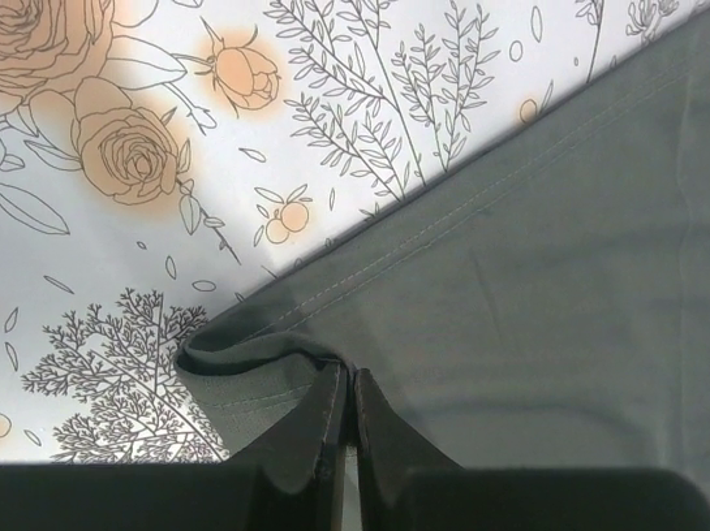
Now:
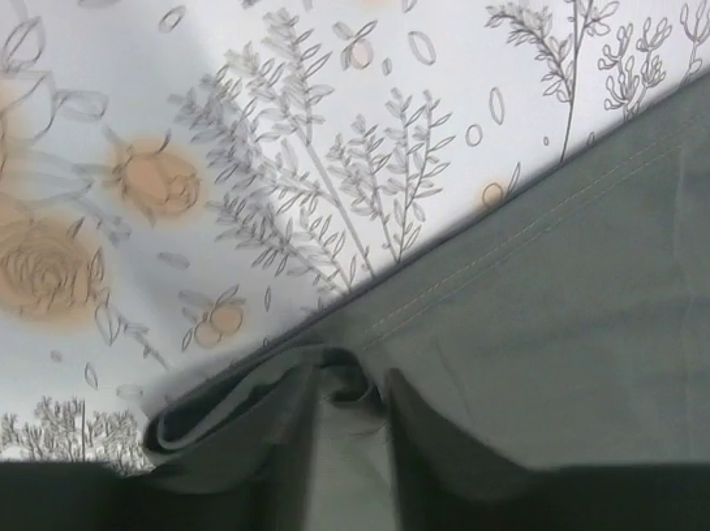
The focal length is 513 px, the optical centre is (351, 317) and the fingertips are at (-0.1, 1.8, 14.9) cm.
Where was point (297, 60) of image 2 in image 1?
out of view
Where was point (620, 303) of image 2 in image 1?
[631, 225]
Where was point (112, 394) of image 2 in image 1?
[188, 288]
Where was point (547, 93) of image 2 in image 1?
[579, 14]
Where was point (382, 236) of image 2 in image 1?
[433, 144]
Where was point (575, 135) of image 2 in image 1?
[600, 57]
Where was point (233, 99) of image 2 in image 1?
out of view
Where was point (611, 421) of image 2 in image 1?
[617, 342]
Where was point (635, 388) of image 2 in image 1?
[638, 311]
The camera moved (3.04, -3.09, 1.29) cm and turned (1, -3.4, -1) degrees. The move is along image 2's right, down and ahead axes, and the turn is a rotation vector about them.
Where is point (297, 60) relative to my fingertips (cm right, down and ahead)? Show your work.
In image 1: out of view, so can't triangulate
Depth: about 13.4 cm
Right of the camera = (x - centre x) * depth / focal length = (297 - 351) * 13.4 / 513 = -1.4 cm
Down from the camera = (y - centre y) * depth / focal length = (60 - 317) * 13.4 / 513 = -6.7 cm
From the fingertips = (right, down, depth) - fingertips = (-1.4, -6.7, 13.4) - (-0.1, 1.8, 14.9) = (-1.3, -8.5, -1.5) cm
Between the fingers? no
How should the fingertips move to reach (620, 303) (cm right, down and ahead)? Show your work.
In image 1: (631, 225)
Lens distortion: small
Without the rotation = (631, 225) rotated by (-1, 3.4, 1) degrees = (673, 236)
Parallax in y = 236 - 303 = -67 px
Pixels from centre = 236 - 317 = -81 px
Depth = (focal length * move down - pixels from centre * move ahead) / parallax = (513 * (-3.09) - (-81) * 1.29) / (-67) = (-1585.17 - (-104.49)) / (-67) = -1480.68 / (-67) = 22.1 cm
Right of the camera: about 11.7 cm
Down from the camera: about -0.6 cm
From the fingertips = (right, down, depth) - fingertips = (11.7, -0.6, 22.1) - (-0.1, 1.8, 14.9) = (11.8, -2.4, 7.2) cm
Between the fingers? no
